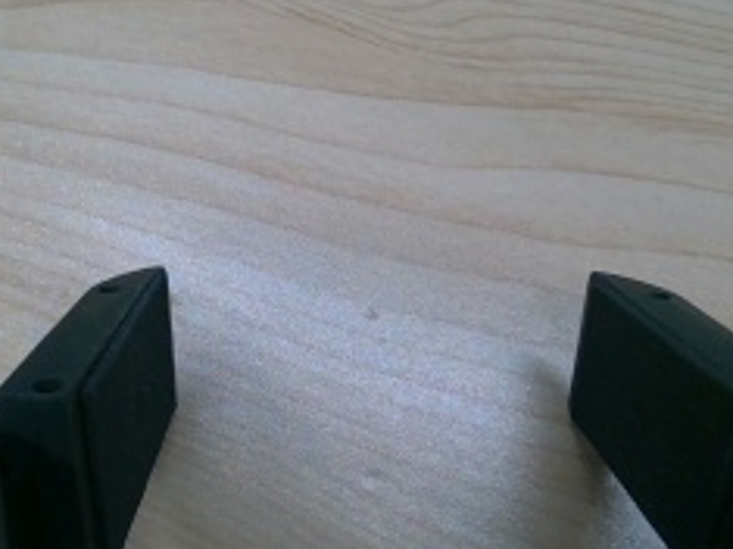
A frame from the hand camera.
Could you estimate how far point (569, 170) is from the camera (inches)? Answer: about 5.5 in
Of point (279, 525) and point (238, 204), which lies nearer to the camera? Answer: point (279, 525)
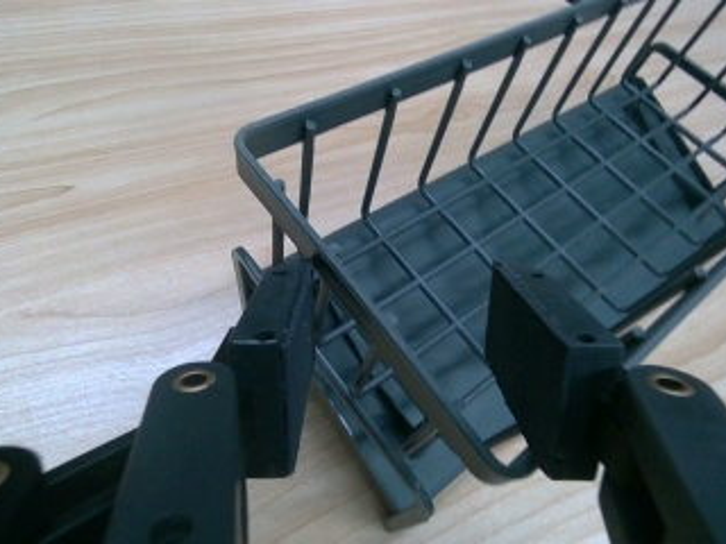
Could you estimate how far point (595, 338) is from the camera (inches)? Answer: about 2.9 in
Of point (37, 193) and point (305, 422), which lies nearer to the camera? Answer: point (305, 422)
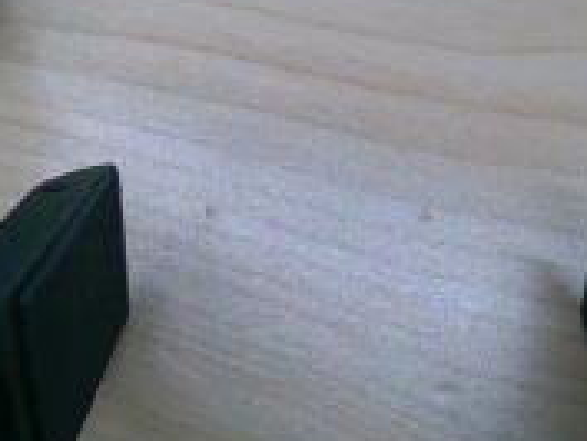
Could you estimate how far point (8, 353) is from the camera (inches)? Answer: about 2.5 in
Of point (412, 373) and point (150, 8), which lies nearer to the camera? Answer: point (412, 373)
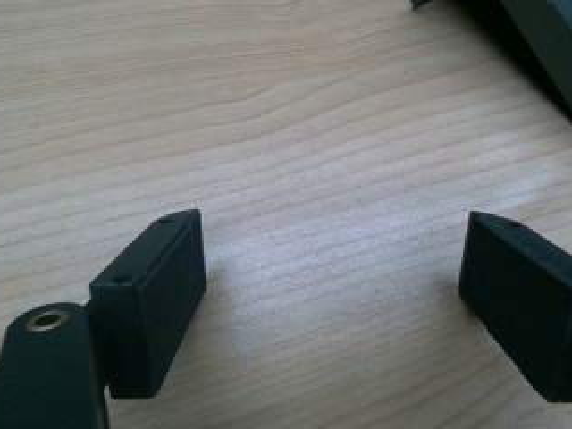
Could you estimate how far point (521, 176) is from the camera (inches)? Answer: about 4.9 in
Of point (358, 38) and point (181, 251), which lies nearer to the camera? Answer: point (181, 251)
